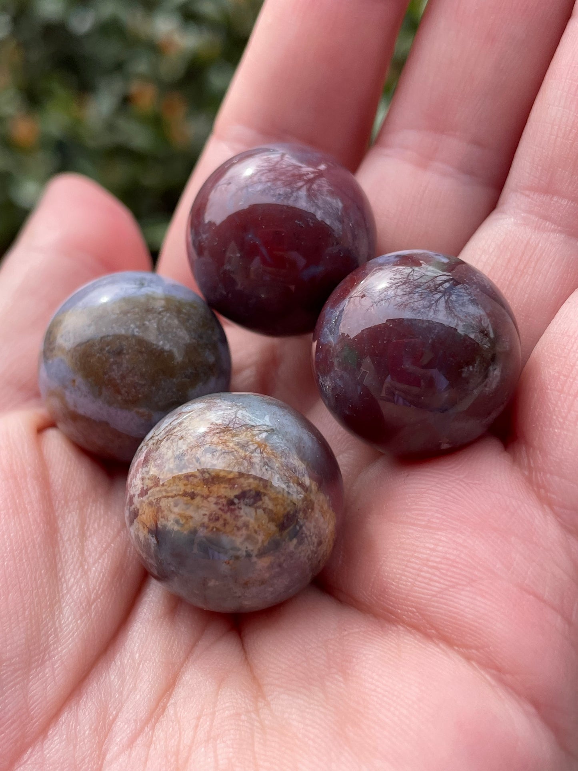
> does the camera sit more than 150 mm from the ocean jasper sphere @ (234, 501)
no
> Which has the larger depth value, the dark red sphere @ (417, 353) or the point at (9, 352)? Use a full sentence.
Of the two, the dark red sphere @ (417, 353) and the point at (9, 352), the farther is the point at (9, 352).
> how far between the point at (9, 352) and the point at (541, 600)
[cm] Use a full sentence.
The distance of the point at (9, 352) from the point at (541, 600) is about 8.0 cm.
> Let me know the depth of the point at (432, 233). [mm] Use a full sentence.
The camera sees the point at (432, 233) at a depth of 155 mm.
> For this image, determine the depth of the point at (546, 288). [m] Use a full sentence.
The distance between the lens and the point at (546, 288) is 0.139 m.
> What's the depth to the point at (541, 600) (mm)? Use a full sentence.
Along the camera's viewing axis, the point at (541, 600) is 116 mm out.
